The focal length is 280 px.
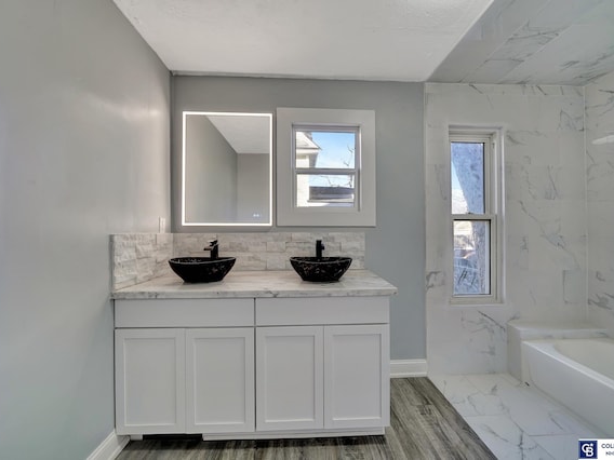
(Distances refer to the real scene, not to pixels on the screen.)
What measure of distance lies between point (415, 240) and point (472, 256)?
0.63 meters

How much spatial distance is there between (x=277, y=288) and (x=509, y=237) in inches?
81.7

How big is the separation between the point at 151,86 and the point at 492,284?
123 inches

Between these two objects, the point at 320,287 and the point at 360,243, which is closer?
the point at 320,287

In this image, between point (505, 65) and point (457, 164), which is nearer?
point (505, 65)

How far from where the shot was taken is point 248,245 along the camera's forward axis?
7.33 feet

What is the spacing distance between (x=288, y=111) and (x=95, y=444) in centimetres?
236

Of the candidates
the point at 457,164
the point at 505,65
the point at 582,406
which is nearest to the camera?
the point at 582,406

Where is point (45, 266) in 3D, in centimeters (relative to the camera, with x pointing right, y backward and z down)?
(-102, -111, 14)

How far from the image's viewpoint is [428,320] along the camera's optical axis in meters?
2.30

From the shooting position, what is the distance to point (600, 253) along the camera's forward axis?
2244mm

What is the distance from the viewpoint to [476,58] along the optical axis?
199 centimetres

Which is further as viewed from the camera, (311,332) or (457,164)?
(457,164)

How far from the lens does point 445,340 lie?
2315 millimetres

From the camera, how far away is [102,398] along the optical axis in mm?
1442

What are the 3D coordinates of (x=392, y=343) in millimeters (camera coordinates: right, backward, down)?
(710, -2269, 938)

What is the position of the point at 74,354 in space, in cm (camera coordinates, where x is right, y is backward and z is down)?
(-103, -126, 56)

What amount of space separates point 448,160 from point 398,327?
1469 millimetres

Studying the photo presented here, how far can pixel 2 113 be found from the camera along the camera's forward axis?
0.95 m

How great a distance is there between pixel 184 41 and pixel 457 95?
2.14m

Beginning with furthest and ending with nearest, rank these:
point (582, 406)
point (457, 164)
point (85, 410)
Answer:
point (457, 164) > point (582, 406) > point (85, 410)

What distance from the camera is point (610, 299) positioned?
2.18m

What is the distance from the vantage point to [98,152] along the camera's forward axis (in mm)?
1401
